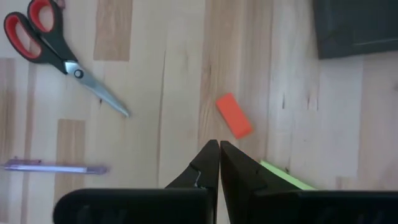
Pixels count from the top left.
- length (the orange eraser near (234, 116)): 5.0cm
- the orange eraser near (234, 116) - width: 2.1cm
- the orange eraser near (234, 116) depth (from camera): 22.3cm
